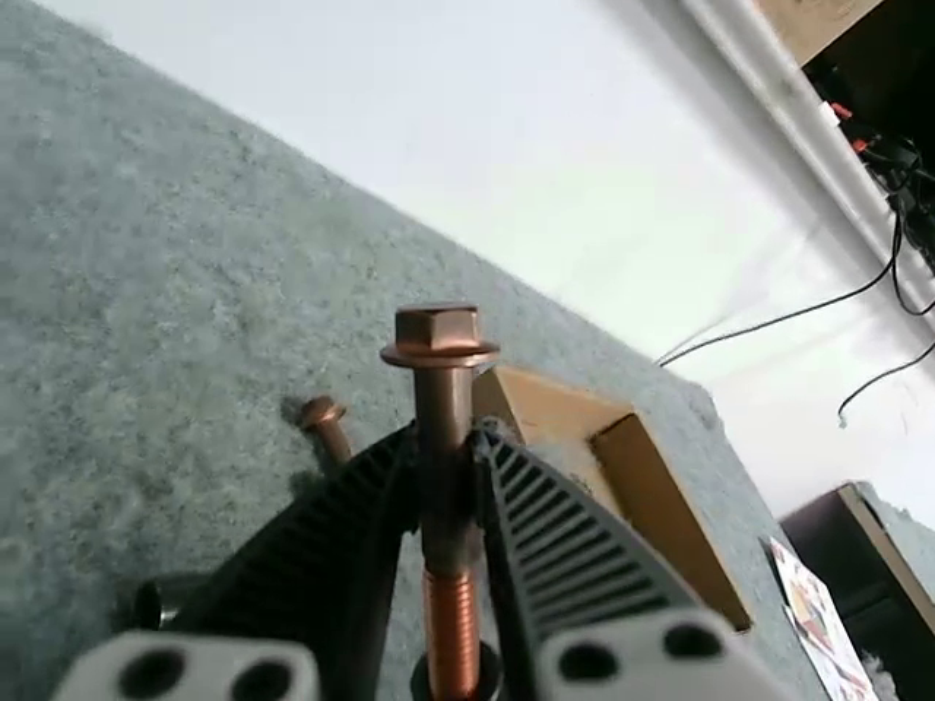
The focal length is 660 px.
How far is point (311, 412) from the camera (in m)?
0.272
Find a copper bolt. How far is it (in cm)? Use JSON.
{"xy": [323, 412], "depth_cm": 27.2}
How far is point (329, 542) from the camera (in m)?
0.096
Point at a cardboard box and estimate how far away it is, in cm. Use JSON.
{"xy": [611, 459], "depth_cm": 45.2}
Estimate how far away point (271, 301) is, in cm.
31.7
